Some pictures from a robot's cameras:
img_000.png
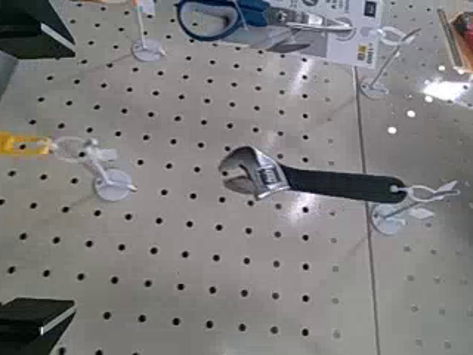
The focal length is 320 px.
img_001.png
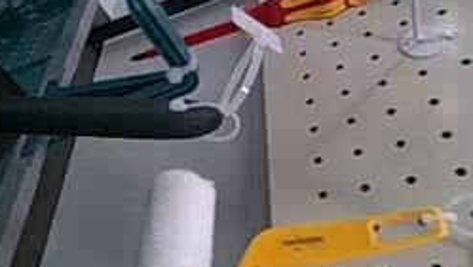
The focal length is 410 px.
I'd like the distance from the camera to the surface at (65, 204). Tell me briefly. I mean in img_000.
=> Looks like 297 mm.
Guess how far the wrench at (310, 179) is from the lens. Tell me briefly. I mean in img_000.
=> Close to 248 mm.
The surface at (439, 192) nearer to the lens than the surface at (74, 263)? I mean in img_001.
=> Yes
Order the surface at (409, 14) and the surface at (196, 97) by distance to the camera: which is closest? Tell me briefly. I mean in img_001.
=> The surface at (409, 14), by the look of it.
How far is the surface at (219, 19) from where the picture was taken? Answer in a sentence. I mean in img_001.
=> I'd say 516 mm.
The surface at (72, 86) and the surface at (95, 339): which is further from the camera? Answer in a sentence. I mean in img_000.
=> The surface at (72, 86) is more distant.
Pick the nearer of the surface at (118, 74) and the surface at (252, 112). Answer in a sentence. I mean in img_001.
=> The surface at (252, 112) is nearer the lens.
